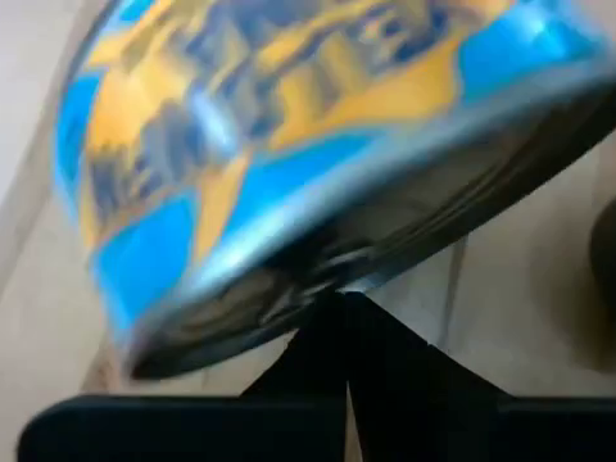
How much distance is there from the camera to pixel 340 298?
0.101m

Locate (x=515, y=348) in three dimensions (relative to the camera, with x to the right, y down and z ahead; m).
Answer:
(0.053, 0.030, 0.105)

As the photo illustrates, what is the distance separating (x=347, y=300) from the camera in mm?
98

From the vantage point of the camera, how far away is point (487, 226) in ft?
0.373

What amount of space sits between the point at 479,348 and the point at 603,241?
0.133 ft

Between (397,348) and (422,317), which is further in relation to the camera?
(422,317)

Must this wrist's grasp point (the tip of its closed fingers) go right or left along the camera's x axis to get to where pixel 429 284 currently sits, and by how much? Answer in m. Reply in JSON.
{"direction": "right", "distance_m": 0.022}

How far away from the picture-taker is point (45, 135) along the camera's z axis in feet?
0.398

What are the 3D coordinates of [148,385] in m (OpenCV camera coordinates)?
(-0.040, 0.039, 0.103)

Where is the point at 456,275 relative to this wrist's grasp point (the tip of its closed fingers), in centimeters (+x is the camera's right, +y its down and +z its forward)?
(2.9, -0.8, 0.1)

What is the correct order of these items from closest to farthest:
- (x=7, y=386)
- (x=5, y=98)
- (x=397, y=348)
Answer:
(x=397, y=348)
(x=7, y=386)
(x=5, y=98)

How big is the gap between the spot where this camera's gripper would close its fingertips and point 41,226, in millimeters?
87

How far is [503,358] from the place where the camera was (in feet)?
0.343

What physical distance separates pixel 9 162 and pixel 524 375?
153 millimetres

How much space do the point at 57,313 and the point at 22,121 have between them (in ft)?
0.195

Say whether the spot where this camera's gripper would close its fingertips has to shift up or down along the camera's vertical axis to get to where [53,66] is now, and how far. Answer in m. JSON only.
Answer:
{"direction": "up", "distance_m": 0.071}

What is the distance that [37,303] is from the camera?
109 mm

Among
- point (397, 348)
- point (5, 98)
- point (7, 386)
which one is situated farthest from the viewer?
point (5, 98)

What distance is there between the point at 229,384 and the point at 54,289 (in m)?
0.053

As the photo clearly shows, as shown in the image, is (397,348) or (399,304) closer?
(397,348)

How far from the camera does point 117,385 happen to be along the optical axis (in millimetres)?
104

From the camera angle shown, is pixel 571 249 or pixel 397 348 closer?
pixel 397 348

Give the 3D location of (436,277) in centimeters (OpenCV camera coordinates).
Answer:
(3.4, 1.2, 11.0)

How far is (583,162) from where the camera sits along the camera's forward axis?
11.8 cm

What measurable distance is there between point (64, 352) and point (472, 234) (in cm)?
11.2

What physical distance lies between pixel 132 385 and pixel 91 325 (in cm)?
1.9

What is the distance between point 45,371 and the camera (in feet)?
0.343
